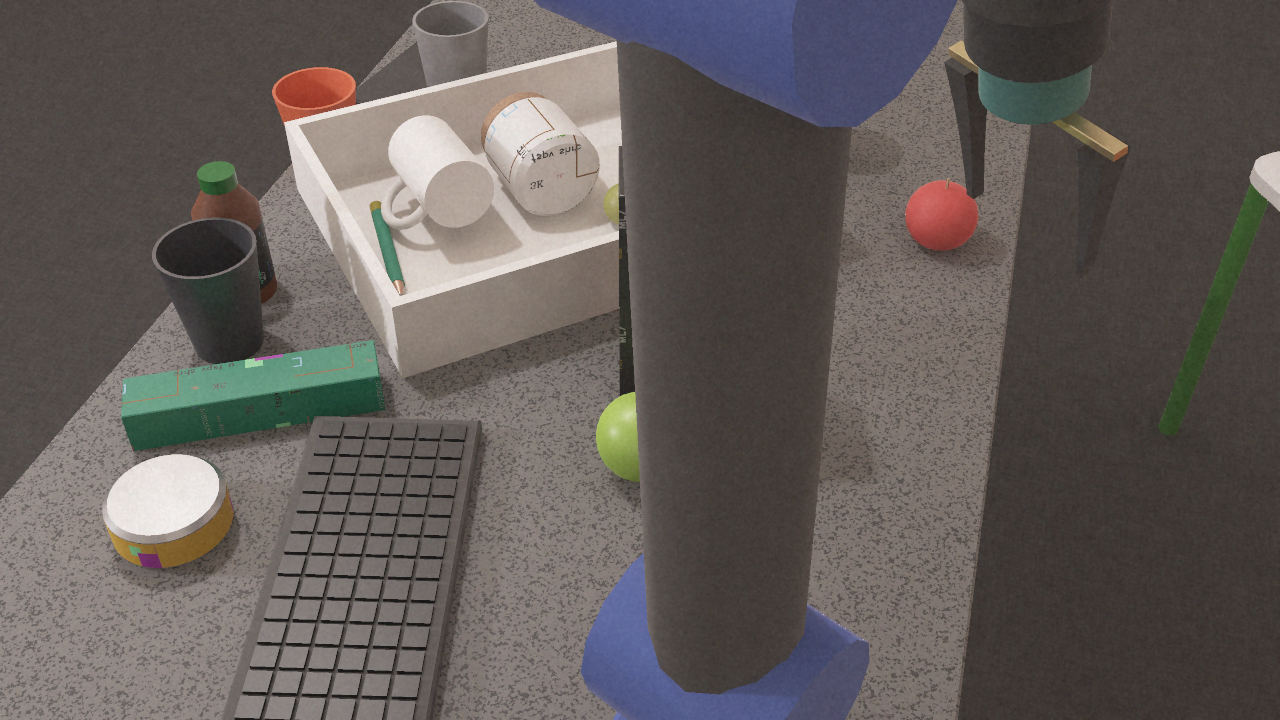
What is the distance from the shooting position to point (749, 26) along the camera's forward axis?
36.6 cm

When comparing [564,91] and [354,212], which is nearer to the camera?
[354,212]

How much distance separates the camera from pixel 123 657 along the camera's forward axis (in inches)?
34.51

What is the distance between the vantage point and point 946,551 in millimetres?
949

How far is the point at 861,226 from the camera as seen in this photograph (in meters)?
1.24

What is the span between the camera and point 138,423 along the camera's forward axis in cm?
99.9

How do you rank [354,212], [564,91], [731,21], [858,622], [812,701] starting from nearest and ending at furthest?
[731,21] → [812,701] → [858,622] → [354,212] → [564,91]

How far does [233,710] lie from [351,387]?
0.922 feet

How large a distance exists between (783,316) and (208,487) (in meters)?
0.59

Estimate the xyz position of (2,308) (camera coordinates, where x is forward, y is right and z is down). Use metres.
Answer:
(2.131, -1.026, -0.083)

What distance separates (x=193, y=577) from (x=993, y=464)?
1263mm

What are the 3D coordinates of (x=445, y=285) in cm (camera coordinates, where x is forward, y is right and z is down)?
(105.0, -15.4, -5.9)

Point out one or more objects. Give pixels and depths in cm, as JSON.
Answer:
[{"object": "jar", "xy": [539, 154], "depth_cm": 118.4}]

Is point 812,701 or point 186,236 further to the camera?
point 186,236

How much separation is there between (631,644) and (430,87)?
74.2 centimetres

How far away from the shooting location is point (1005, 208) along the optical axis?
126.2 cm

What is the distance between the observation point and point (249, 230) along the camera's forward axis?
1062 millimetres

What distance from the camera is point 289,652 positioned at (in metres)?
0.86
